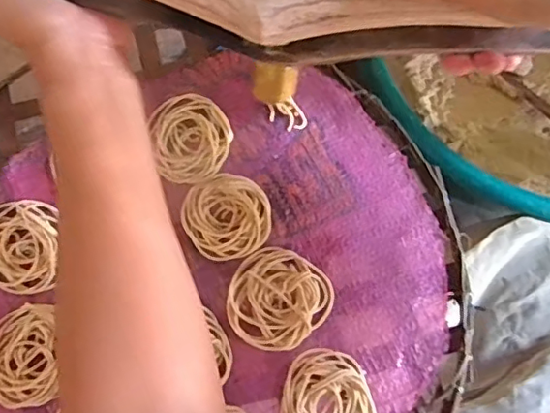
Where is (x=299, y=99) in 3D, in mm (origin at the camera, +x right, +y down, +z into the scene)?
(18, -85, 451)

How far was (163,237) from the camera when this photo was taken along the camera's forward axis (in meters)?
0.313

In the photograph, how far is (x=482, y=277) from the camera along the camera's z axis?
0.510 metres

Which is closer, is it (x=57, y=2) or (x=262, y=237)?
(x=57, y=2)

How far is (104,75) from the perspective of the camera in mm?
330

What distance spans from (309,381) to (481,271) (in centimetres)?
21.1

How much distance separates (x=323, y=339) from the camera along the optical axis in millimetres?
397

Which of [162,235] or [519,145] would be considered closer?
[162,235]

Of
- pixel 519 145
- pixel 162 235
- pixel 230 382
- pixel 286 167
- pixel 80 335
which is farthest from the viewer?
pixel 519 145

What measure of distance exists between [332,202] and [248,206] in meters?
0.065

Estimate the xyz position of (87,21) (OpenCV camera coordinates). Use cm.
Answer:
(-11.3, -11.0, 32.8)

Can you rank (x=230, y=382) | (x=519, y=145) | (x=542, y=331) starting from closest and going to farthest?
(x=230, y=382) < (x=542, y=331) < (x=519, y=145)

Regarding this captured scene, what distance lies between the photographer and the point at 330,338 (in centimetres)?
39.7

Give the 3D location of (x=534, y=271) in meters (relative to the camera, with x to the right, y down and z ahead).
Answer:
(0.224, 0.058, 0.514)

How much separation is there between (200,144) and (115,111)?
113 millimetres

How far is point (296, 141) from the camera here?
1.458 ft

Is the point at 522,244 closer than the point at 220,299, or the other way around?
the point at 220,299

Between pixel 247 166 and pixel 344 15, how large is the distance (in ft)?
0.519

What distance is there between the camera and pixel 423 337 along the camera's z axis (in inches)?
15.86

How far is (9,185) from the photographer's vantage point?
0.418 metres

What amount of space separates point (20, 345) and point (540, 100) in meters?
0.553

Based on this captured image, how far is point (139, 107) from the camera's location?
34.3 centimetres

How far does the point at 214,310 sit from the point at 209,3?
0.675 ft
